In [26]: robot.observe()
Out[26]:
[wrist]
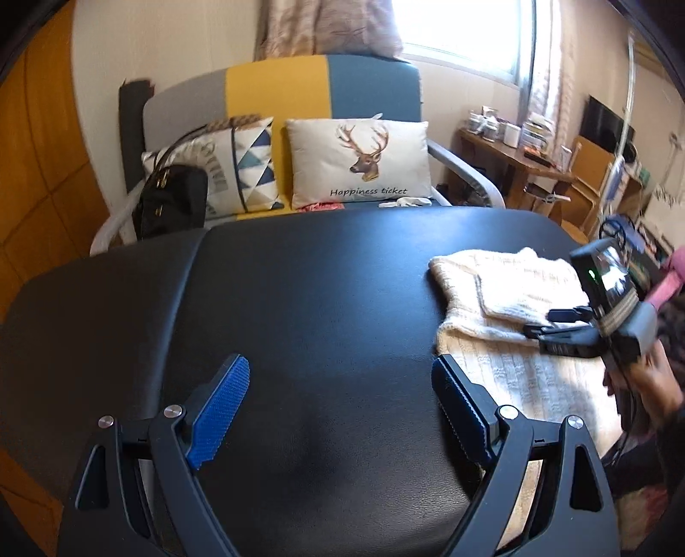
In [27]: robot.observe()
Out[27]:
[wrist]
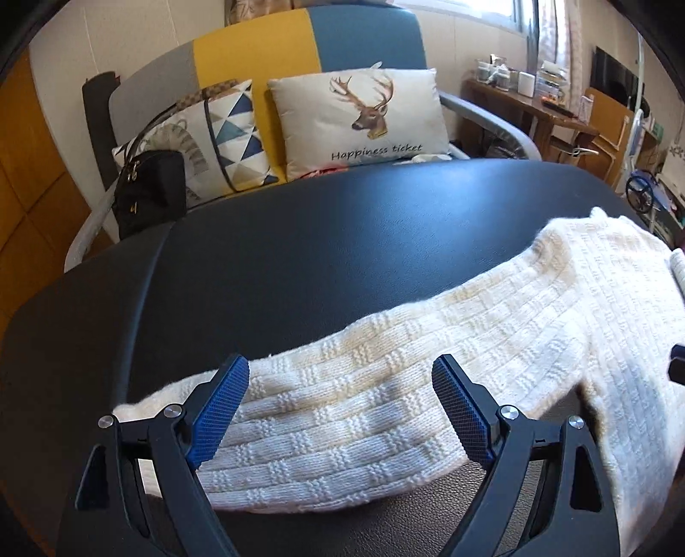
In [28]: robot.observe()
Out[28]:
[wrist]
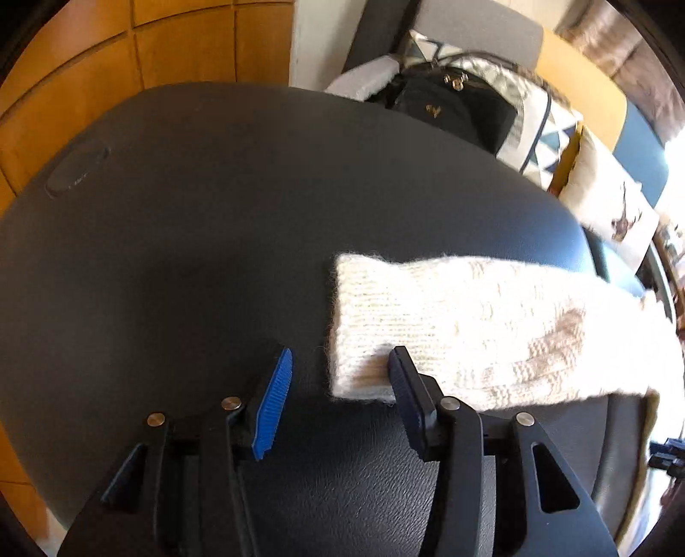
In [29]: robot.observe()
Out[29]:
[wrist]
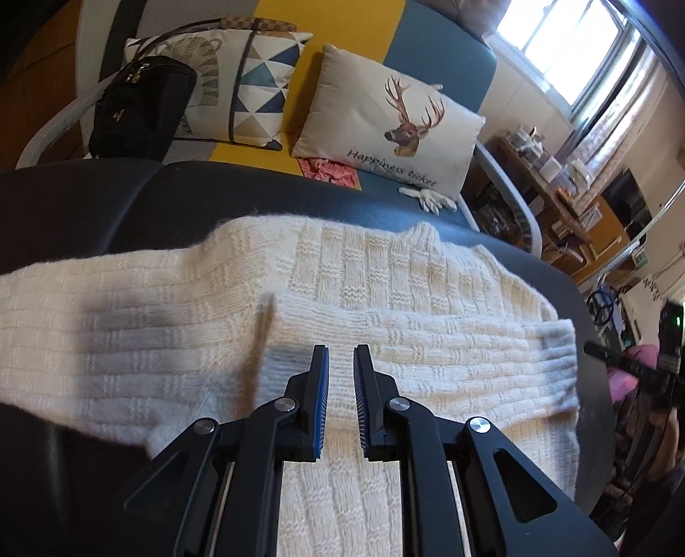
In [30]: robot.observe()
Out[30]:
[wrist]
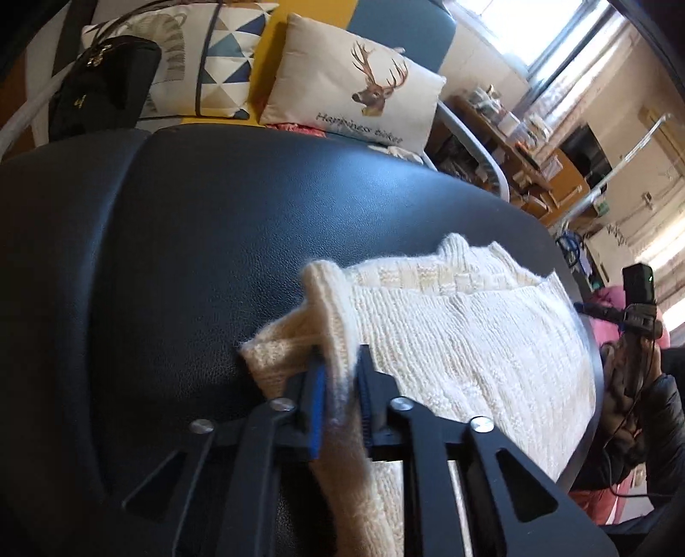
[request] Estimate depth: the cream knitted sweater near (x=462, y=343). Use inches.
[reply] around 6.7 in
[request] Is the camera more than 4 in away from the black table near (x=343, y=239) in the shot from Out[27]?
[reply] yes
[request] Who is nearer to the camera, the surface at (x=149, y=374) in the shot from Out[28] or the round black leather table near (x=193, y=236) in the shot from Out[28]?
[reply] the surface at (x=149, y=374) in the shot from Out[28]
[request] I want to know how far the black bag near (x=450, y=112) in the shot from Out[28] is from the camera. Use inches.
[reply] around 19.1 in
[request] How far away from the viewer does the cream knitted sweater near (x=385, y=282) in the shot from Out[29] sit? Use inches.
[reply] around 8.4 in
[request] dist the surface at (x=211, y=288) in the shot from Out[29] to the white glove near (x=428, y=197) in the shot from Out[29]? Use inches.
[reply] around 26.7 in
